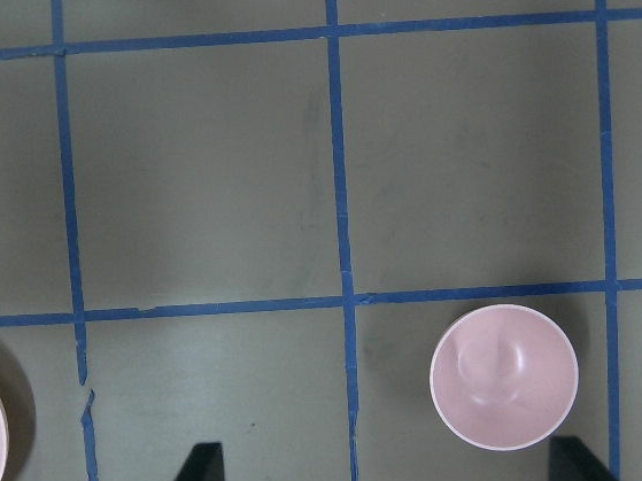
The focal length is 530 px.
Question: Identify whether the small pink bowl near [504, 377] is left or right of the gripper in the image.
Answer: My answer: right.

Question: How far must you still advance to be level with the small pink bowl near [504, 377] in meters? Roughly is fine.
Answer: The small pink bowl near [504, 377] is 0.31 metres ahead.

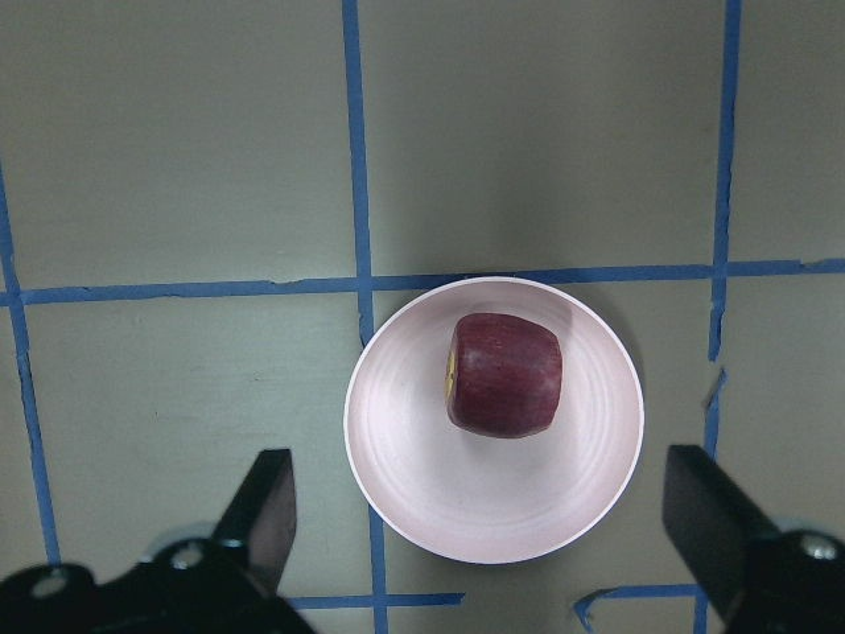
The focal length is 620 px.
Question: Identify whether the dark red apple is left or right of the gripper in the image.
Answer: My answer: right.

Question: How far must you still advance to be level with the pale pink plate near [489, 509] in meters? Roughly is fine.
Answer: The pale pink plate is 0.25 metres ahead.

